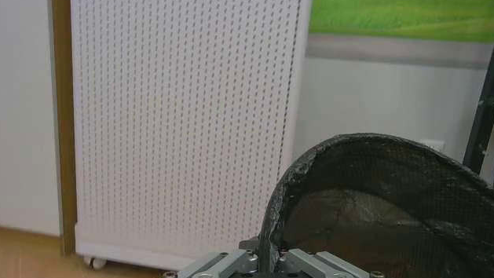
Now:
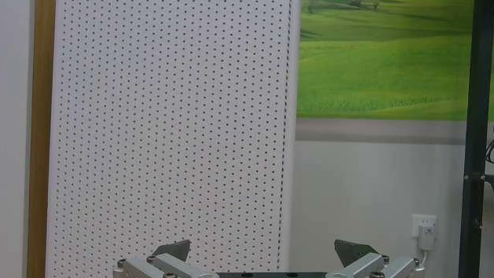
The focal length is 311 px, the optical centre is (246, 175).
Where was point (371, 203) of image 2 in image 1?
[380, 125]
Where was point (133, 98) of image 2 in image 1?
out of view
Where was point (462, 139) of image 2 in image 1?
[485, 63]
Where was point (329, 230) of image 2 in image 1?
hidden
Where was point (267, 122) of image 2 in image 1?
[280, 24]
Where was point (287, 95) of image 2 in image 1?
out of view
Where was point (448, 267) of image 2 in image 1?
hidden
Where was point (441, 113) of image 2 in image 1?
[470, 33]
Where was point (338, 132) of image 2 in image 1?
[357, 50]
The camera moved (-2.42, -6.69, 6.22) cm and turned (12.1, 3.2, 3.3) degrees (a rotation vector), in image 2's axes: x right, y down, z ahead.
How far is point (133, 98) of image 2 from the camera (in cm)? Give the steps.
In image 1: out of view, so can't triangulate
Depth by eye ≈ 66.3 cm
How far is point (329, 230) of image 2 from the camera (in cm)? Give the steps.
In image 1: hidden, so can't triangulate
Depth by eye ≈ 114.2 cm
